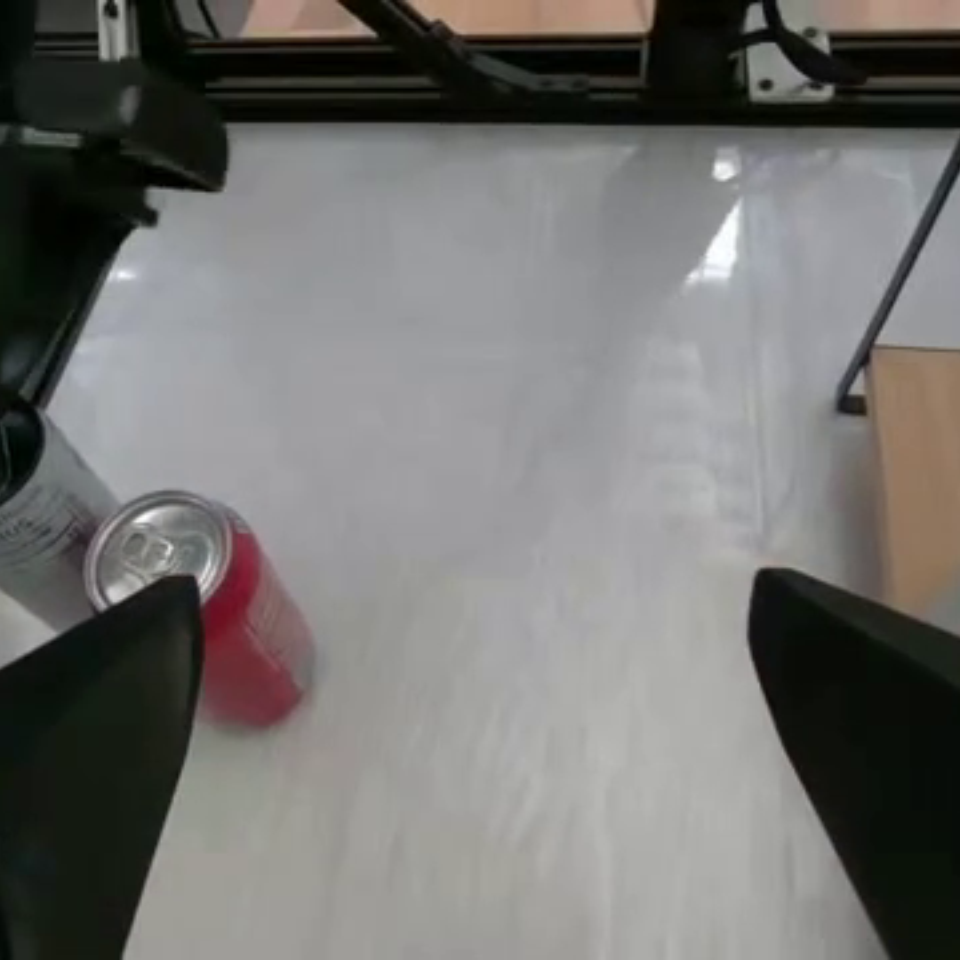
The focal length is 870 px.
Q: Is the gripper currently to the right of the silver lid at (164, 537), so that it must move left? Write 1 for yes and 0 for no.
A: 1
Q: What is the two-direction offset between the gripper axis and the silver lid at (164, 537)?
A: left: 9.2 centimeters; down: 7.1 centimeters
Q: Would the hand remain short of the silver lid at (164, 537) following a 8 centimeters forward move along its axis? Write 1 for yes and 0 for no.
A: 1
